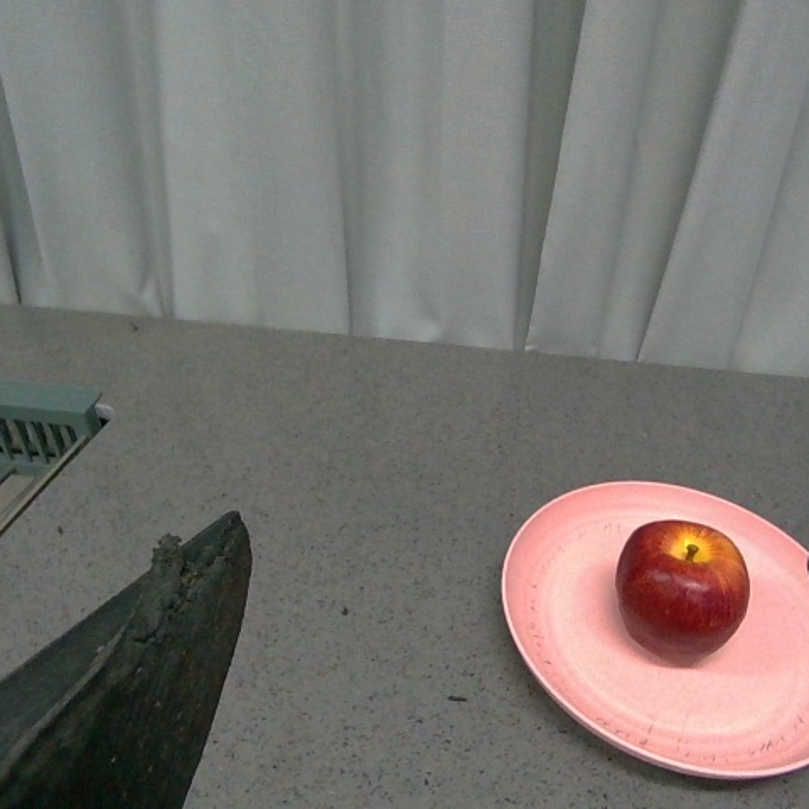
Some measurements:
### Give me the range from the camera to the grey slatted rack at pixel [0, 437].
That's 25.8 in.

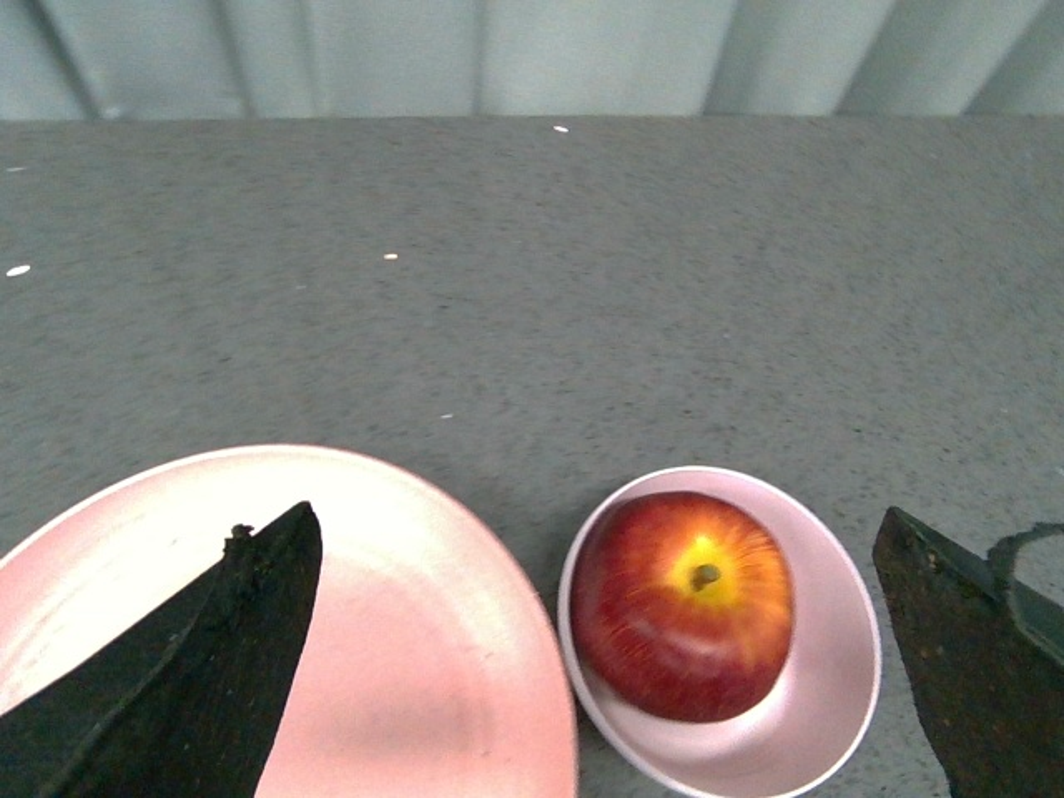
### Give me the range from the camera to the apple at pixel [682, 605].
That's 8.6 in.

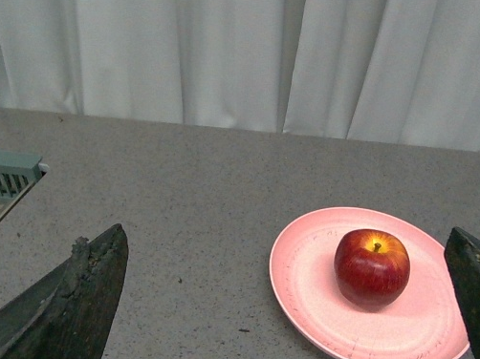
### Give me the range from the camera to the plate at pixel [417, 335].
That's 15.6 in.

